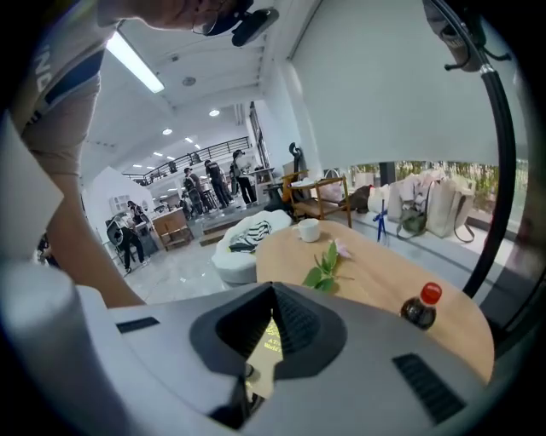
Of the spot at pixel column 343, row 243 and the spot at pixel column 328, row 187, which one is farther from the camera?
The spot at pixel column 328, row 187
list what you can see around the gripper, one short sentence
A wooden table with a mug, a green-leaved sprig and a small bottle, plus a wooden chair, a white rounded seat, bags by the window and several people in the background.
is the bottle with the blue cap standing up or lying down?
Standing, but its cap is red.
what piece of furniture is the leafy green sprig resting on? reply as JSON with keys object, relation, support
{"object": "leafy green sprig", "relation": "on", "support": "wooden table"}
